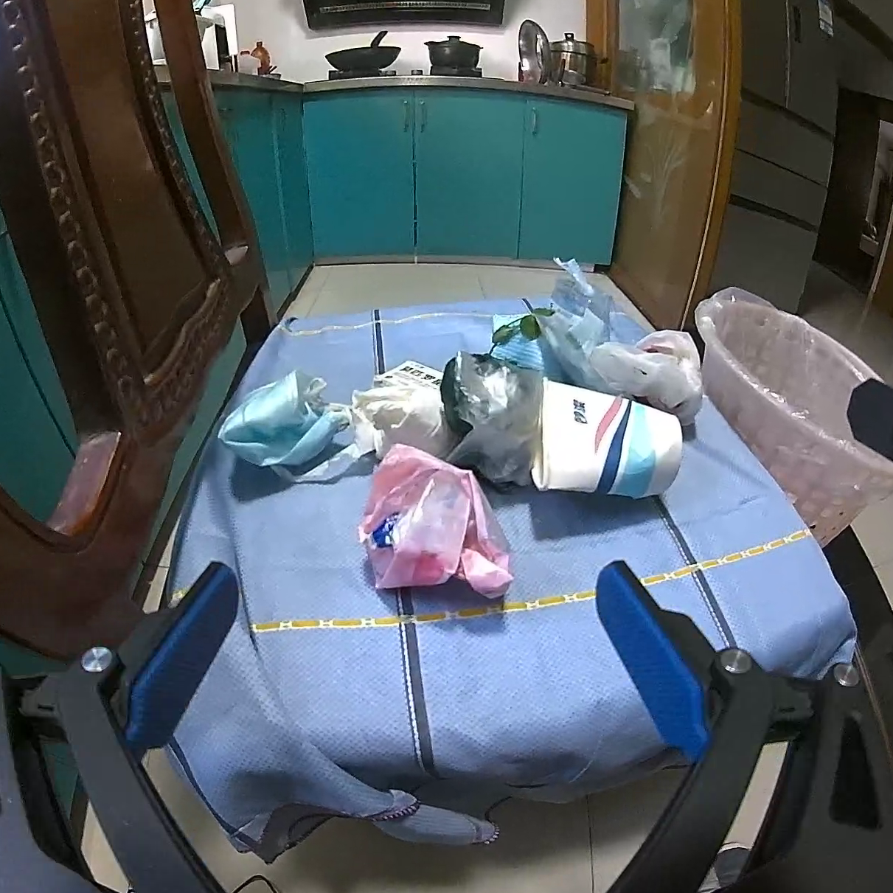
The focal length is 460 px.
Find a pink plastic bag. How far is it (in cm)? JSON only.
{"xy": [430, 530], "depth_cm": 19.3}
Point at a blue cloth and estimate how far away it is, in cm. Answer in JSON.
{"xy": [507, 674], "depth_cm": 18.8}
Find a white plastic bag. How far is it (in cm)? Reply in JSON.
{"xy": [647, 372], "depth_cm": 26.8}
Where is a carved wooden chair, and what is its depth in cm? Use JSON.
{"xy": [87, 276], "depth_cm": 15.6}
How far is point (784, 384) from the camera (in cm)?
41.9
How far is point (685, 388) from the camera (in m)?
0.27
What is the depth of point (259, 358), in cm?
39.5
